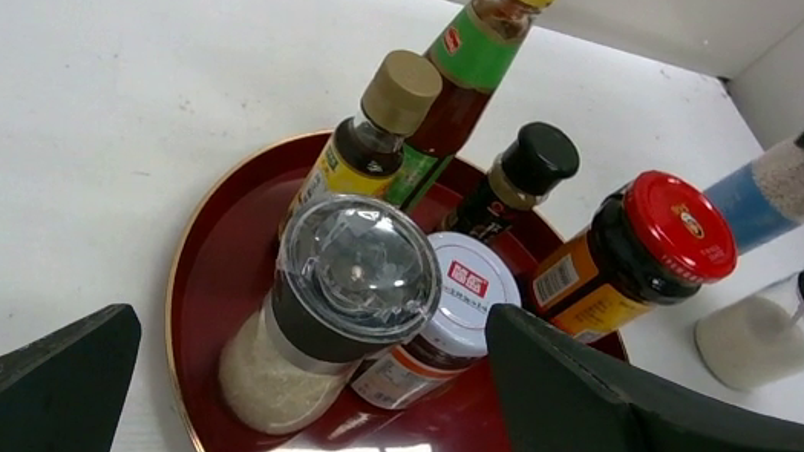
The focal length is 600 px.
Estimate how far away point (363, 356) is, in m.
0.224
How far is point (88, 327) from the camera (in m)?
0.124
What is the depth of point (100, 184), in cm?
35.2
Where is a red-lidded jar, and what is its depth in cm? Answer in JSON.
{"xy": [657, 242], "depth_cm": 28.9}
